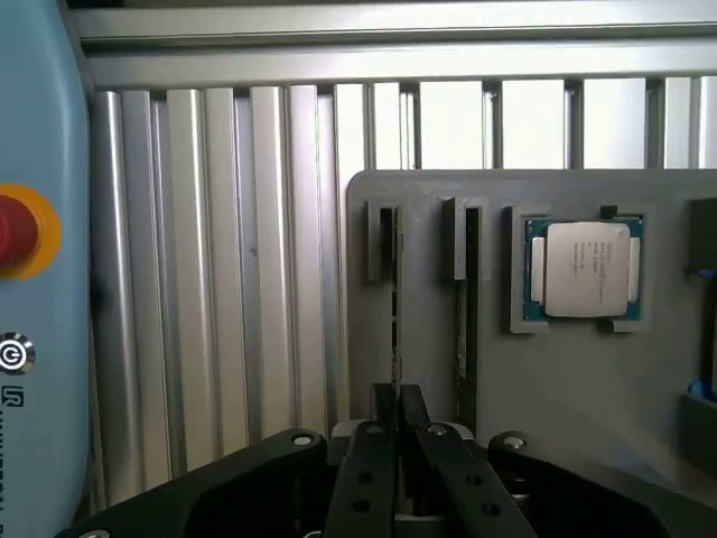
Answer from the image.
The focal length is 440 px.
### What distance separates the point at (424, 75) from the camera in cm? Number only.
20.9

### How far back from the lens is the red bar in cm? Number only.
not found

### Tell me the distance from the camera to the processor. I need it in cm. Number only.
19.1

